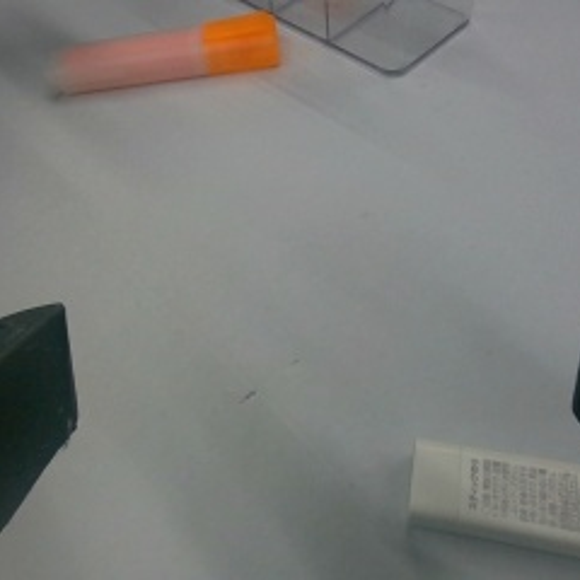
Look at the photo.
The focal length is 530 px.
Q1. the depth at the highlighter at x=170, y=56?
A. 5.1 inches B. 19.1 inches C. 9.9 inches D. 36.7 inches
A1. C

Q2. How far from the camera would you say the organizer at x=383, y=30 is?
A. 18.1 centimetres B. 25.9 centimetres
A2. B

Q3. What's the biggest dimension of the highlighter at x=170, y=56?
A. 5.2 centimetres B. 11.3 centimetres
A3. B

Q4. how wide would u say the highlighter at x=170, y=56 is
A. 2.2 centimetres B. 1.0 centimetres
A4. A

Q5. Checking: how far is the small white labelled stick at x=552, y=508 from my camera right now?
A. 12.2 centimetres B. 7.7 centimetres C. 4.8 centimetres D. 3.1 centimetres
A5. A

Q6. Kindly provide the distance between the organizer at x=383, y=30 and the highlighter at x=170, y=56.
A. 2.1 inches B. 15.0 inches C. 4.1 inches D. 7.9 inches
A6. C

